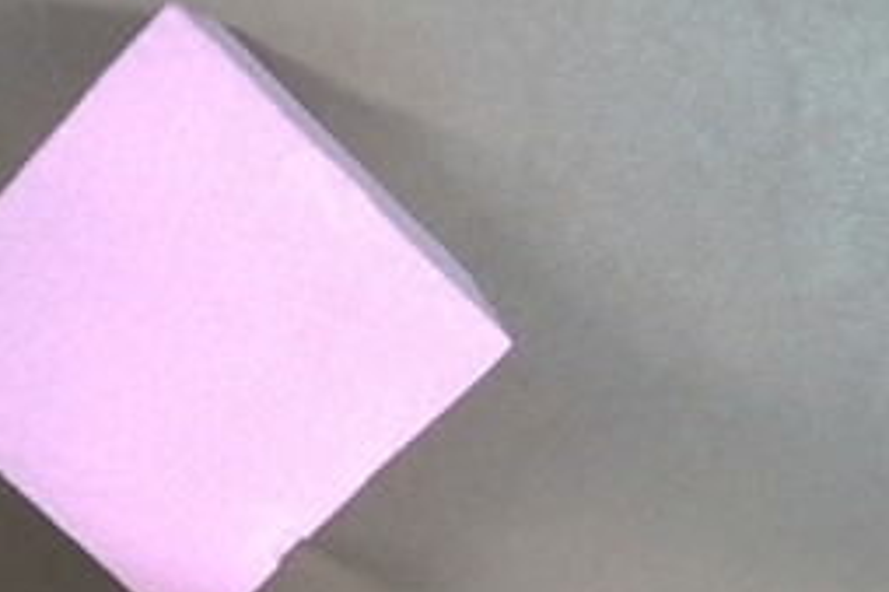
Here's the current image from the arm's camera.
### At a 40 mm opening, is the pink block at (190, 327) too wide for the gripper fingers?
yes

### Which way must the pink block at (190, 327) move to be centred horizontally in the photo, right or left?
right

